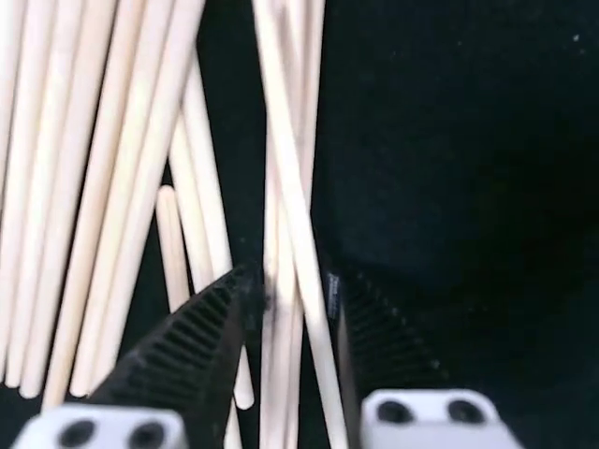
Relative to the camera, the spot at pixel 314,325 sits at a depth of 11.7 cm.
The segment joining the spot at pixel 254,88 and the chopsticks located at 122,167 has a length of 4.3 cm.
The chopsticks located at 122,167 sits 11.9 cm from the camera.
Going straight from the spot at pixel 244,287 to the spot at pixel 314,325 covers 2.2 cm.
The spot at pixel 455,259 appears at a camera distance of 11.9 cm.
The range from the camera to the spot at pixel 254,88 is 11.1 cm.
